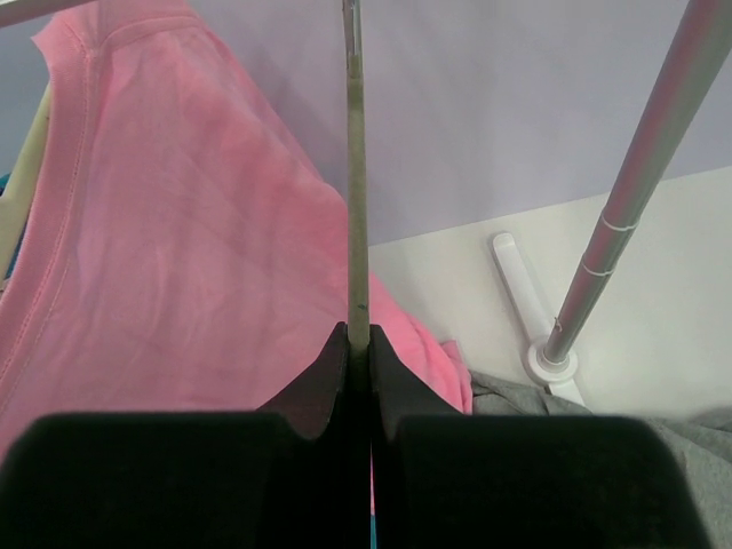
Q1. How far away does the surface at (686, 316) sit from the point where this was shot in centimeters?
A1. 53.2

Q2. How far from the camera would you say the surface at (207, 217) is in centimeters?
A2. 29.9

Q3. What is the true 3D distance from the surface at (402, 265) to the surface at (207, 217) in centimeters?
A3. 37.8

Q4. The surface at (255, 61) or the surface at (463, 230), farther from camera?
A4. surface at (463, 230)

